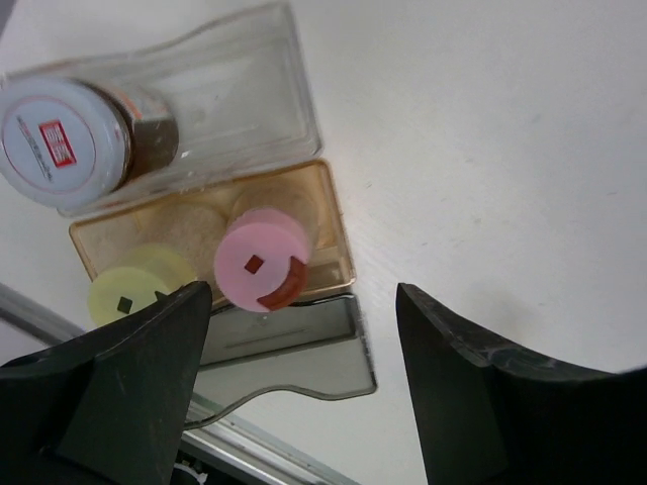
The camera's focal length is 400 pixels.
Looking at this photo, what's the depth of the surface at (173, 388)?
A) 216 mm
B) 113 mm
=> B
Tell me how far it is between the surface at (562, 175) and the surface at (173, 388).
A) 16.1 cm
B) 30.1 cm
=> B
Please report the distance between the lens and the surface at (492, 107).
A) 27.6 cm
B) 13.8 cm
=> A
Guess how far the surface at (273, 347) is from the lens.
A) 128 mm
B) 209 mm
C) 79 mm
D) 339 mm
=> D
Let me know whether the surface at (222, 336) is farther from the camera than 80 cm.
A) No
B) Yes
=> A
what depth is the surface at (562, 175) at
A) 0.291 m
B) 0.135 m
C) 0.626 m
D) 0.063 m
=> A
